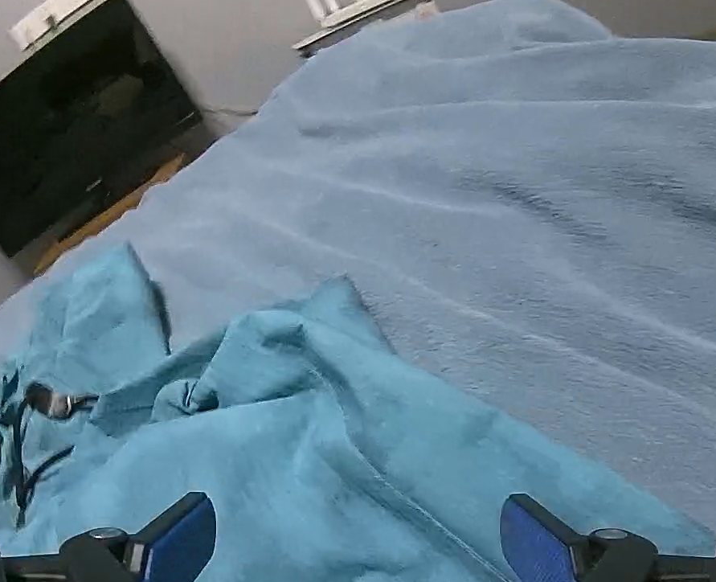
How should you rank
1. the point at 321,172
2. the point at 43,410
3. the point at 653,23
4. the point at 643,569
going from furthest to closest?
the point at 653,23 > the point at 321,172 > the point at 43,410 > the point at 643,569

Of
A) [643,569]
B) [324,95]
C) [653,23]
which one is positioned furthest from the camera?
[653,23]

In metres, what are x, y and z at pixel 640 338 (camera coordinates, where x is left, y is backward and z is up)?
(-0.124, -0.241, -0.019)

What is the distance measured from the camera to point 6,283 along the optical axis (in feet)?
5.934

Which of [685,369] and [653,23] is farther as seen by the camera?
[653,23]

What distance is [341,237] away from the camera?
45.7cm

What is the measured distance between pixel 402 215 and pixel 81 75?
1.495 m

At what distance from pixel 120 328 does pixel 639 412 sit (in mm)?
424

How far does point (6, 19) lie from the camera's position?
1513mm

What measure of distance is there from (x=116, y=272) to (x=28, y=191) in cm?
134.9

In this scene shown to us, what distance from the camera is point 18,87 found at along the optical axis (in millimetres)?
1490

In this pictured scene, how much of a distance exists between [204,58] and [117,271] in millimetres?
1376

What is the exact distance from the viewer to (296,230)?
517mm

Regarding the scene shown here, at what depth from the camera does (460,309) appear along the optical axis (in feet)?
1.029

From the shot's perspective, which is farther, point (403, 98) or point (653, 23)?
point (653, 23)

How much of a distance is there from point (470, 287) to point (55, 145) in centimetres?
164.4

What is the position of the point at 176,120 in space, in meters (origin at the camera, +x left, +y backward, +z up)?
(0.529, -1.657, 0.510)

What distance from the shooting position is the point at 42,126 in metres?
1.551

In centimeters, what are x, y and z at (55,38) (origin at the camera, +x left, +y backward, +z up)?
(87.0, -147.0, 76.0)

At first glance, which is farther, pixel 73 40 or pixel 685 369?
pixel 73 40

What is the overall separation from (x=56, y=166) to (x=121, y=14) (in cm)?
48.9

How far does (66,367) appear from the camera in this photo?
46.1 centimetres

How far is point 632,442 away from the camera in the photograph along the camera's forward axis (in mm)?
203
